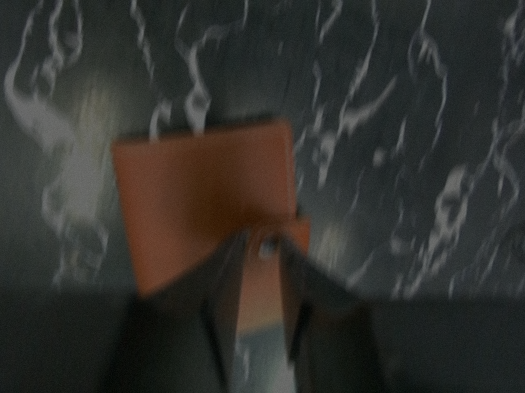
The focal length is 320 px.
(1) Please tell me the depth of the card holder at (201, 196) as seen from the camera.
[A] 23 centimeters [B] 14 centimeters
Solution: [B]
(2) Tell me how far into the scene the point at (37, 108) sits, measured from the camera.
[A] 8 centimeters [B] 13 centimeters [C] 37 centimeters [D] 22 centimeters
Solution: [B]
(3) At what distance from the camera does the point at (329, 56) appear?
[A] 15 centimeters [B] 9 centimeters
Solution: [A]
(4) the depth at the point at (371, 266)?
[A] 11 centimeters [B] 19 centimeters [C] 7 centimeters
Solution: [B]
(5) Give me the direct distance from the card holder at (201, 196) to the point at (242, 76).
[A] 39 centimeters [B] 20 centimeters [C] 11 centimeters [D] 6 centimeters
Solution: [D]
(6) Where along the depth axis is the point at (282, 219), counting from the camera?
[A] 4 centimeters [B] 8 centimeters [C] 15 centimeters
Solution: [C]
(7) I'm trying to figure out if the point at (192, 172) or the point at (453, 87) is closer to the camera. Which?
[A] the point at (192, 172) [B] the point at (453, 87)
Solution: [A]
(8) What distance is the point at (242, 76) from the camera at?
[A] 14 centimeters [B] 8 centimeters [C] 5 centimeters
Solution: [A]
